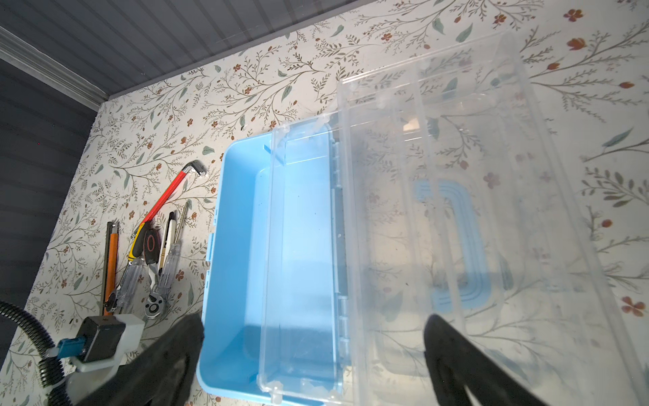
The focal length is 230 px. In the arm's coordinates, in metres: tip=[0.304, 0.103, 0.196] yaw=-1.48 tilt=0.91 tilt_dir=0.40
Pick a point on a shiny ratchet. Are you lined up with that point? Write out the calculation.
Shiny ratchet: at (152, 307)
Spot straight below the gripper: (370, 307)
Offset right in the image ≈ -0.324 m
Offset up in the image ≈ -0.002 m
Image right, in the arm's axes = (cos(yaw), sin(yaw)) = (cos(-1.48), sin(-1.48)) = (0.091, -0.996)
Image up, in the arm's axes = (-sin(yaw), cos(yaw)) = (0.996, 0.091)
Move = offset right · image right + offset up · image up = -0.324 · (0.091, -0.996) + (-0.002) · (0.996, 0.091) = (-0.031, 0.323) m
New position = tip + move = (0.304, 0.103) + (-0.031, 0.323) = (0.273, 0.426) m
Distance to move = √((-0.031)² + 0.323²) = 0.324 m
Lined up (within 0.02 m)? 0.324 ≥ 0.02, so no
